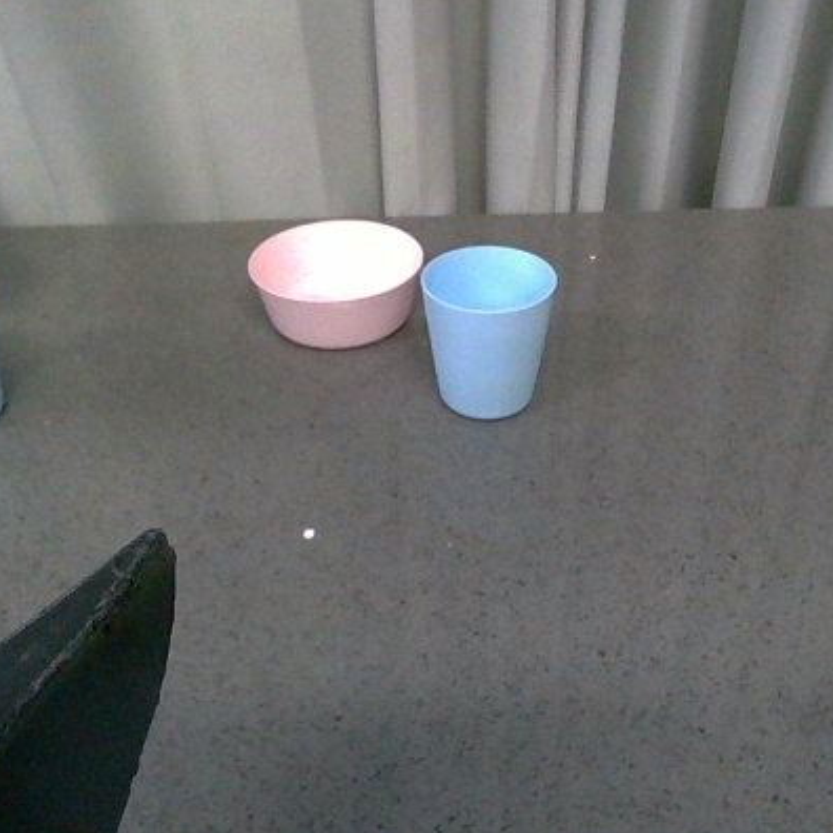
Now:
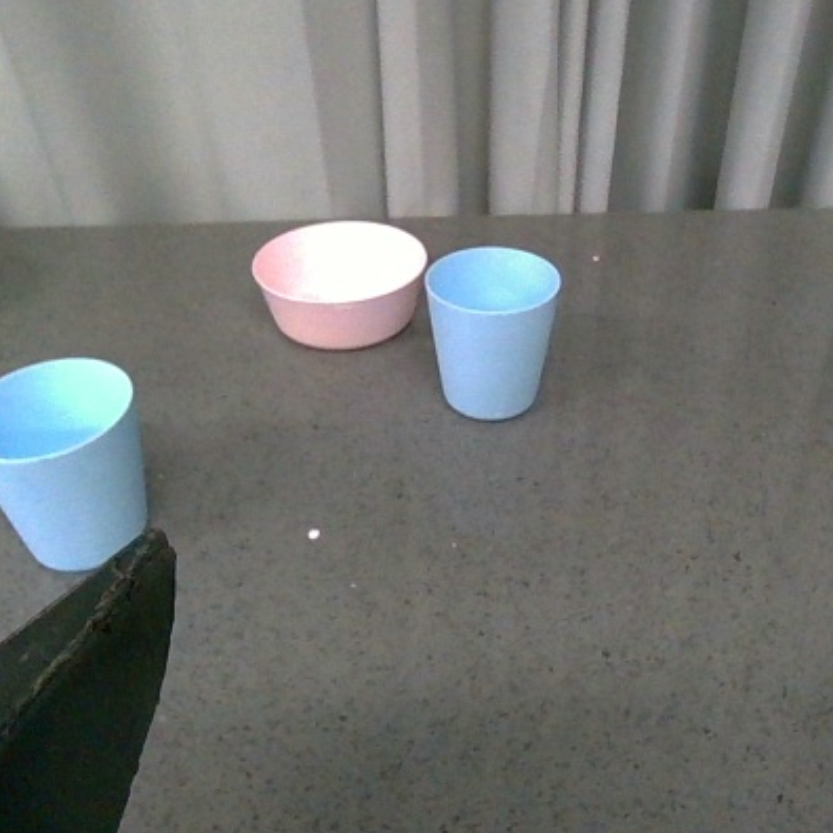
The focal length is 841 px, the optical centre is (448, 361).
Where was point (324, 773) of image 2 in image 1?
[319, 773]
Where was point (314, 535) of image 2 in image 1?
[309, 534]
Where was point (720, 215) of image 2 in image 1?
[717, 214]
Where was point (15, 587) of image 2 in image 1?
[9, 587]
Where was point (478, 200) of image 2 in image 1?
[475, 199]
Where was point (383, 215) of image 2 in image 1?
[380, 214]
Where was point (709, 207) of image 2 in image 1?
[706, 205]
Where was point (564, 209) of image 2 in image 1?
[561, 208]
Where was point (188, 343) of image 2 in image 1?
[184, 343]
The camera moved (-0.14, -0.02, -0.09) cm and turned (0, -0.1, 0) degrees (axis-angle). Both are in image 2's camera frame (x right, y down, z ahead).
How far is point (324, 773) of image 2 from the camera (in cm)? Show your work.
Same point in image 1: (319, 773)
Lens distortion: small
Without the rotation = (319, 773) rotated by (0, 0.1, 0) degrees = (321, 773)
Shift in x = 321 - 324 = -3 px, too small to triangulate
Estimated depth: about 31.6 cm
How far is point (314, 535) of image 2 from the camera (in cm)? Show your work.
Same point in image 1: (309, 534)
Lens distortion: small
Without the rotation = (309, 534) rotated by (0, 0.1, 0) degrees = (311, 534)
Shift in x = 311 - 314 = -3 px, too small to triangulate
Estimated depth: about 42.3 cm
